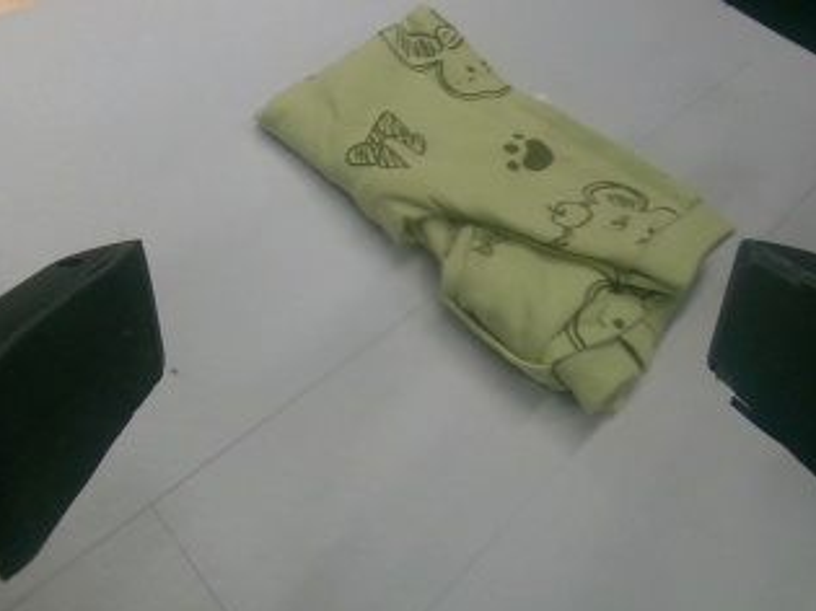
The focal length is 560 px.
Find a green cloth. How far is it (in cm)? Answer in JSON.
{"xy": [568, 239], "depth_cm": 24.4}
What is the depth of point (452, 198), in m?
0.255
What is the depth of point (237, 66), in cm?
33.2
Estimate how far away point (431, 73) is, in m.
0.319
